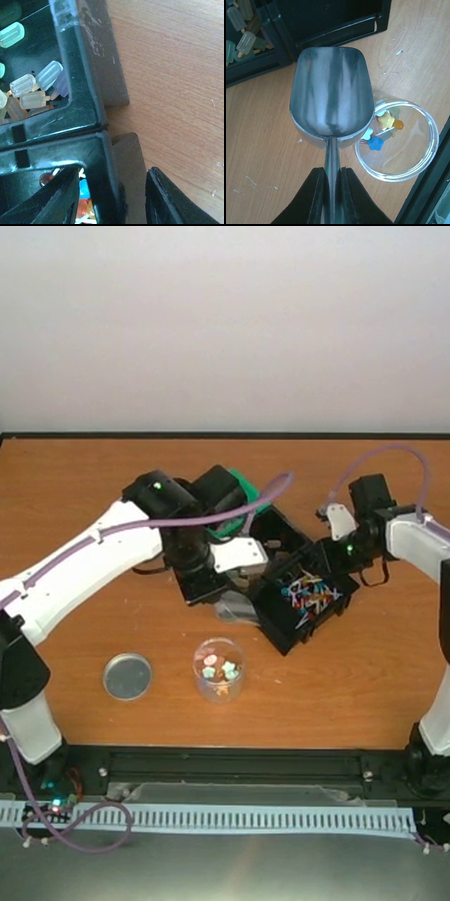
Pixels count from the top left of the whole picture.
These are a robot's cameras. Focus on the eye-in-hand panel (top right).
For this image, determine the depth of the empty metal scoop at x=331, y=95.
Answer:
approximately 12.9cm
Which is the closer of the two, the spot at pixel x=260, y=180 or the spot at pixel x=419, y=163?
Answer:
the spot at pixel x=419, y=163
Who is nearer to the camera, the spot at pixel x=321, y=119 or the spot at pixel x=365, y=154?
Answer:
the spot at pixel x=321, y=119
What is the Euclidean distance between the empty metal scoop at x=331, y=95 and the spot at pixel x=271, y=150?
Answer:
approximately 18.8cm
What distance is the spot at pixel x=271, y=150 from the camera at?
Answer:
approximately 27.4cm
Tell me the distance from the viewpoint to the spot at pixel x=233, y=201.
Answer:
approximately 28.7cm
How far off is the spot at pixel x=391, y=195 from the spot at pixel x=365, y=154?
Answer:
approximately 9.0cm
